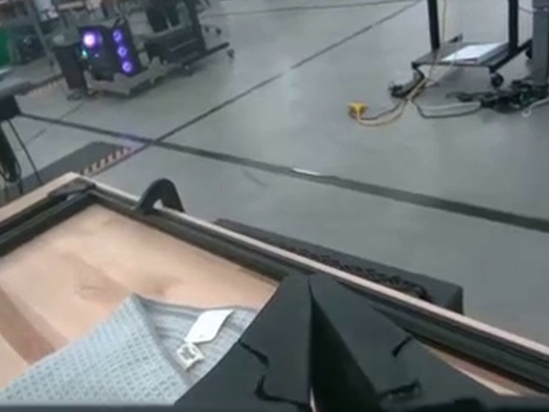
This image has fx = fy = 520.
Q1. Which vertical adjustment, up or down in the camera picture, aims the jaws straight at the cloth at (117, 368)? Reply in plain English.
A1. Direction: down.

Q2. How much reach is still needed along the approach axis to get level with the cloth at (117, 368)? Reply in plain English.
A2. Estimated 28.0cm.

Q3. Relative to the gripper, how far over to the left or right is the cloth at (117, 368)? Reply in plain English.
A3. That's 13.0cm left.

